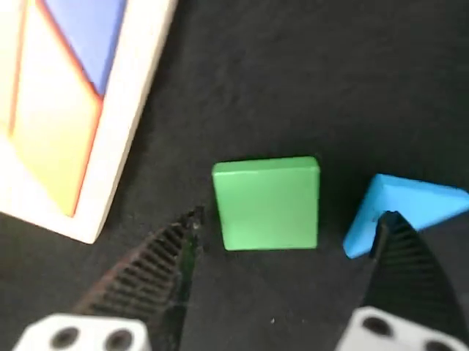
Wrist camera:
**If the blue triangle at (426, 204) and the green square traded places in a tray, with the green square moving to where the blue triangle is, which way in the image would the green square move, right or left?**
right

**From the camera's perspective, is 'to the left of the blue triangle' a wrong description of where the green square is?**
no

